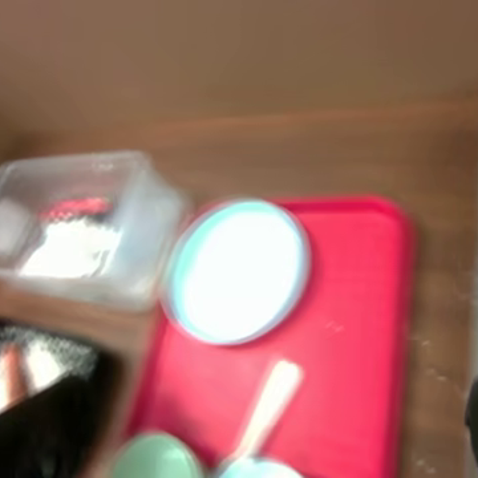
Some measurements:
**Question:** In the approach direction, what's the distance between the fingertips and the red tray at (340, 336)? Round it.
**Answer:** 0.30 m from the fingertips.

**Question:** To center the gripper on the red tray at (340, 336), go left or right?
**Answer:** Pretty sure it's right.

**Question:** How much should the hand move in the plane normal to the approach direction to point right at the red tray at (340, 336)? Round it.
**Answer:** Move 0.06 m right and 0.21 m down.

